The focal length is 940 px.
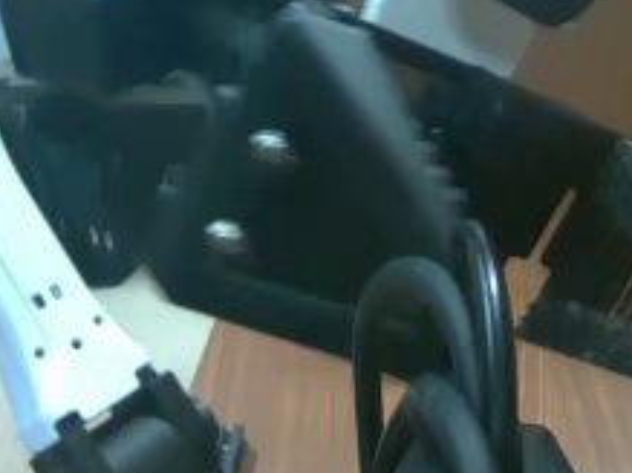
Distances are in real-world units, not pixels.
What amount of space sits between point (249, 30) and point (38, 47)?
0.313ft

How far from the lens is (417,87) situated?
23.6cm

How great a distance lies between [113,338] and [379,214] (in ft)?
1.232

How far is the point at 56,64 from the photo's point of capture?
33.3 cm

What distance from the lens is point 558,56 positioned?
95.4cm

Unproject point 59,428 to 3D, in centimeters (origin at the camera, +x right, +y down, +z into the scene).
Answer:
(-12.1, 9.2, 50.3)

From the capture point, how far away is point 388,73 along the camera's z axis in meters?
0.186

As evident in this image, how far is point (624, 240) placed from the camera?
252 mm

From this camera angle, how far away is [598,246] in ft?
0.847

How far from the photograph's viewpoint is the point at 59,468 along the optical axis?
0.508 metres

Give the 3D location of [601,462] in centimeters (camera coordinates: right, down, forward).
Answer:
(20.9, 16.5, 67.7)

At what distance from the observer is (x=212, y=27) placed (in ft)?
0.973

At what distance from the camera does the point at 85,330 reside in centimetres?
52.7

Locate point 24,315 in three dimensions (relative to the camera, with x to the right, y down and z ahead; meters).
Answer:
(-0.141, 0.037, 0.510)

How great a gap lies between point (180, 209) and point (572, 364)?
631 millimetres
